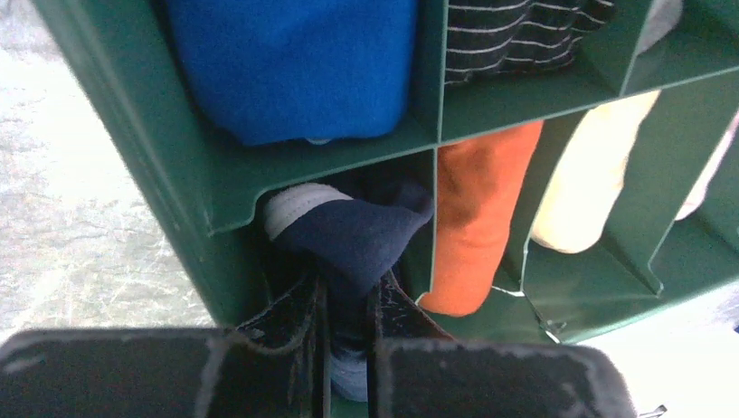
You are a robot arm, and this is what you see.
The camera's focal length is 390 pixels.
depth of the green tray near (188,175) Roughly 88 mm.
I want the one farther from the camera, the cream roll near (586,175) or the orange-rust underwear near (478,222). The cream roll.
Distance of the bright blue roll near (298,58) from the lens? Roughly 85 mm.
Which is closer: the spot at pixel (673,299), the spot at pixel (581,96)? The spot at pixel (581,96).
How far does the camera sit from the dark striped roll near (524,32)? Roughly 111 mm.
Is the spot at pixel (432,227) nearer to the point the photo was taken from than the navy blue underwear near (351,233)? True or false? False.
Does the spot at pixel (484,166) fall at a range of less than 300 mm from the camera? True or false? True.
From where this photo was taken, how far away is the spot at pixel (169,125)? Roughly 83 mm.
